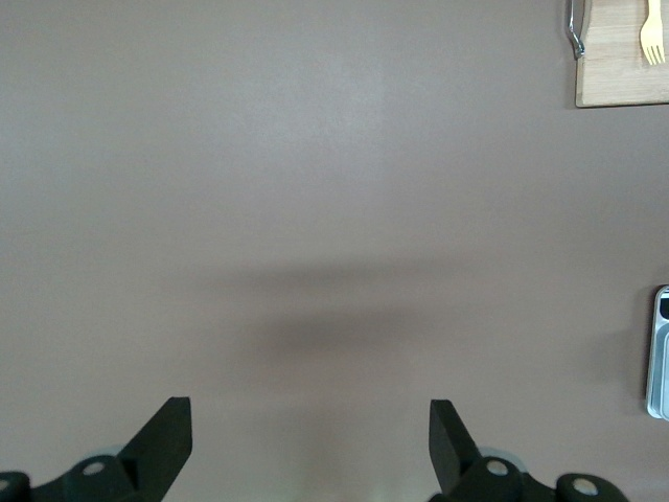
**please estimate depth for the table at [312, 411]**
Looks like 24.0 in.

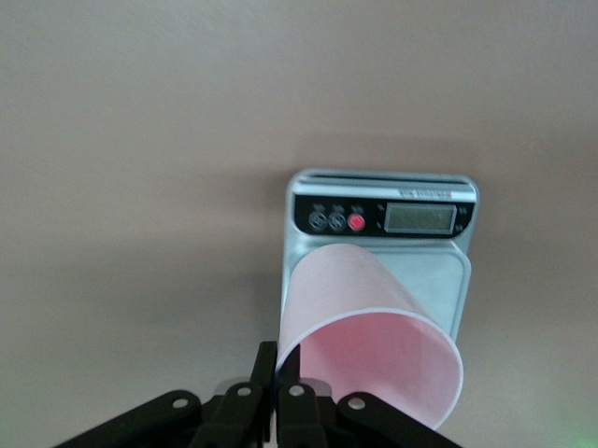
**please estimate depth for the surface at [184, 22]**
Looks like 9.2 in.

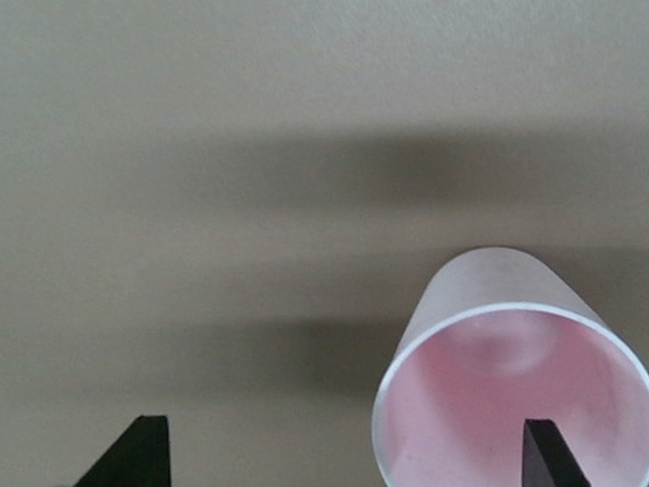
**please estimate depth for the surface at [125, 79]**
Looks like 9.1 in.

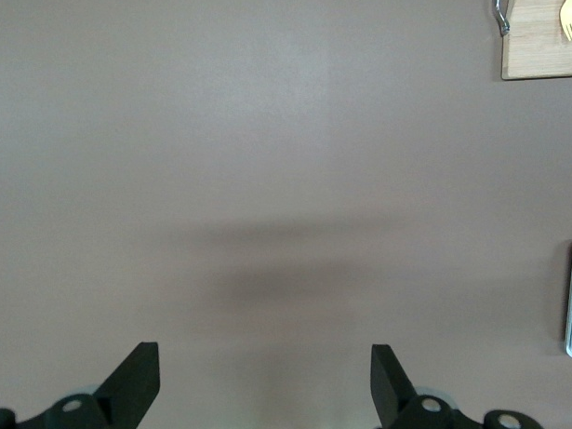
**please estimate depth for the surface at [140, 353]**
Looks like 5.3 in.

